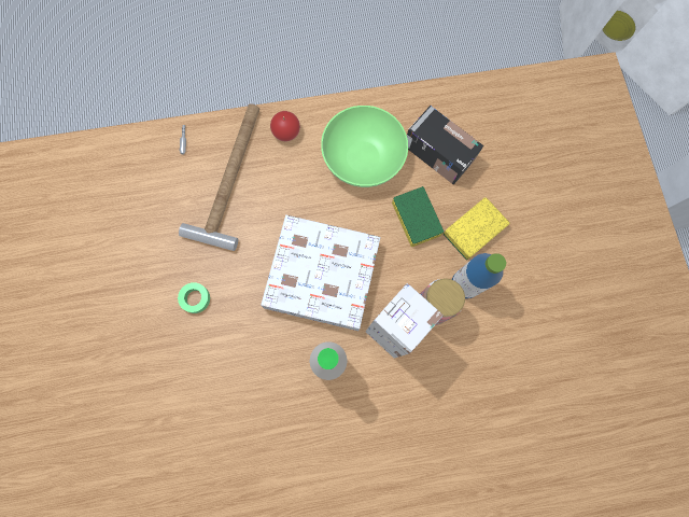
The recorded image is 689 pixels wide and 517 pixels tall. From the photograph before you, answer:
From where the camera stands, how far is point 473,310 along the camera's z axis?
976 mm

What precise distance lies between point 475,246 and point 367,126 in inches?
12.83

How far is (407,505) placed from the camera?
2.933ft

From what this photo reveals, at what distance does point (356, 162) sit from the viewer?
103.5 cm

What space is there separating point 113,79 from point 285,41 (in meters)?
0.702

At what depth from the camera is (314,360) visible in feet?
2.582

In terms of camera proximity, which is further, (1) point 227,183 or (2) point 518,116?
(2) point 518,116

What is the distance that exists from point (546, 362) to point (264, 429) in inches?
21.22

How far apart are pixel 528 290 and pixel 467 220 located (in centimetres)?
18.0

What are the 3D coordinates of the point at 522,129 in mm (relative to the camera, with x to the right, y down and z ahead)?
(374, -270, 1066)

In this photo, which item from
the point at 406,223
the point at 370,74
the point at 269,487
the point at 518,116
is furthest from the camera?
the point at 370,74

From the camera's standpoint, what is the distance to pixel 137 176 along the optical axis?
1021 mm

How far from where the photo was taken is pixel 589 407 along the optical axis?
3.084ft

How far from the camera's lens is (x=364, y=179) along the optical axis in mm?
1021

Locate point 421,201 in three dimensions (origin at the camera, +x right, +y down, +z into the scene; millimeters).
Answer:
(151, -111, 992)

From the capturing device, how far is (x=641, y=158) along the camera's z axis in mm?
1057

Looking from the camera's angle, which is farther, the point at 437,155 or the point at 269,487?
the point at 437,155
